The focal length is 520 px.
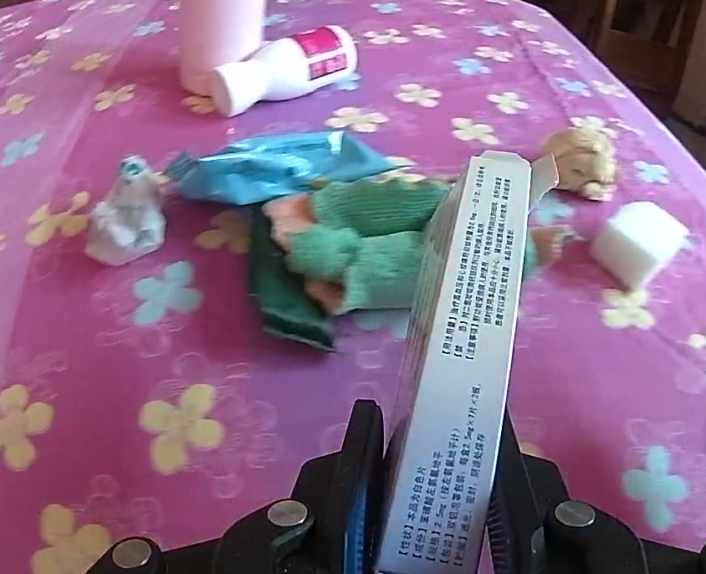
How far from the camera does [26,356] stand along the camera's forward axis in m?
0.213

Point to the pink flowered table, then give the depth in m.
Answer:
[16,334], 0.221 m

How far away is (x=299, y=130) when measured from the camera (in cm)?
35.4

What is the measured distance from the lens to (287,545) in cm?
7.1

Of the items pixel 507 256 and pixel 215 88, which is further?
pixel 215 88

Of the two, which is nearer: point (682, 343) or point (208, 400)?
point (208, 400)

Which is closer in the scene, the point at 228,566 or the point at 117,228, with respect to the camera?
the point at 228,566

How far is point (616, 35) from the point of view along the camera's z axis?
1.183 m

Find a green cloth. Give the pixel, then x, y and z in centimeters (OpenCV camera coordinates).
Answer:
[350, 258], at (-0.1, -1.2, 22.5)

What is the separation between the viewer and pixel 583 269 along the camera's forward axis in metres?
0.285

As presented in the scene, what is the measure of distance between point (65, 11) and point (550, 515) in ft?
2.423

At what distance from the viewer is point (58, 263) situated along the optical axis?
0.831 feet

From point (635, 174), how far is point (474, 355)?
36.0 cm

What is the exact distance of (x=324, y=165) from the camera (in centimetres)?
26.4

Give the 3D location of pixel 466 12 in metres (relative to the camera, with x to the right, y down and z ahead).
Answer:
(0.139, -0.365, 0.601)

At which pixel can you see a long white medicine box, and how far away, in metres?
[464,360], 0.096 metres

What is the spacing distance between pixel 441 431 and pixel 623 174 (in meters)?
0.365

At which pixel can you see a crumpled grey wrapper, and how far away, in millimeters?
(125, 224), 240 millimeters

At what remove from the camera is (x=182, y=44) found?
14.05 inches

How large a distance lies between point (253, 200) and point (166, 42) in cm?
31.9

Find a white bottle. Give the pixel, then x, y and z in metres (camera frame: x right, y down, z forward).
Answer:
(288, 71), at (-0.051, -0.156, 0.353)

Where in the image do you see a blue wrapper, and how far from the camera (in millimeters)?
[285,162], 249 millimeters

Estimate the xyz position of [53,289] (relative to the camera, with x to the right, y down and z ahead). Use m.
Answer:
(-0.161, 0.000, 0.242)
